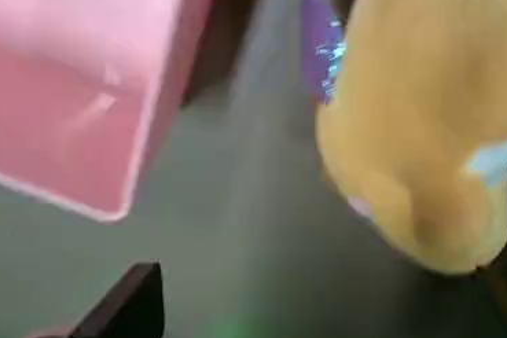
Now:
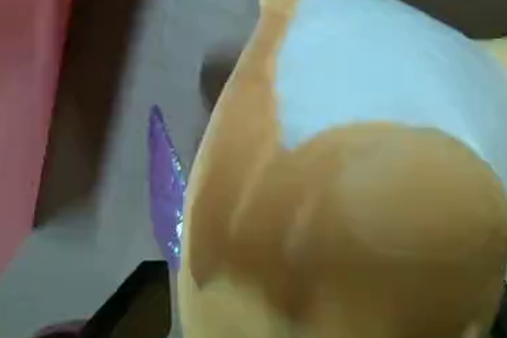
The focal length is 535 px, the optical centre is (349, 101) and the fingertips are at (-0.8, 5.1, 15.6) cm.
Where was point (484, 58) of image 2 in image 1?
out of view
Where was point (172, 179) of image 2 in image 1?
[326, 36]
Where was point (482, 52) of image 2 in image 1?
out of view
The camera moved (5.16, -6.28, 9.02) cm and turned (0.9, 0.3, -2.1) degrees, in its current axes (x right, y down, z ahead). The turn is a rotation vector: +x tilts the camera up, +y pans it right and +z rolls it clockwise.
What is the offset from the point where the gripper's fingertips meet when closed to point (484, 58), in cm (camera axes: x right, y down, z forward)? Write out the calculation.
In image 1: out of view, so can't triangulate
Depth ≈ 15.3 cm
Right of the camera = (x - centre x) · depth / focal length = (484 - 349) · 15.3 / 535 = 3.9 cm
Down from the camera = (y - centre y) · depth / focal length = (58 - 101) · 15.3 / 535 = -1.2 cm
Offset = (right, down, depth) - fingertips = (3.9, -1.2, 15.3) - (-0.8, 5.1, 15.6) = (4.7, -6.3, -0.3) cm
Between the fingers? no
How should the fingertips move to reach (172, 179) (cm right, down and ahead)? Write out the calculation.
In image 1: (326, 36)
Lens distortion: small
Without the rotation = (326, 36) rotated by (-0.9, -0.3, 2.1) degrees = (325, 44)
Shift in x = 325 - 172 = 153 px
Pixels from centre = 325 - 349 = -24 px
Depth = (focal length · move right - pixels from centre · move ahead) / shift = (535 · 5.16 - (-24) · 9.02) / 153 = (2760.6 - (-216.48)) / 153 = 2977.08 / 153 = 19.5 cm
Right of the camera = (x - centre x) · depth / focal length = (172 - 349) · 19.5 / 535 = -6.5 cm
Down from the camera = (y - centre y) · depth / focal length = (179 - 101) · 19.5 / 535 = 2.8 cm
Offset = (right, down, depth) - fingertips = (-6.5, 2.8, 19.5) - (-0.8, 5.1, 15.6) = (-5.7, -2.3, 3.9) cm
Between the fingers? no
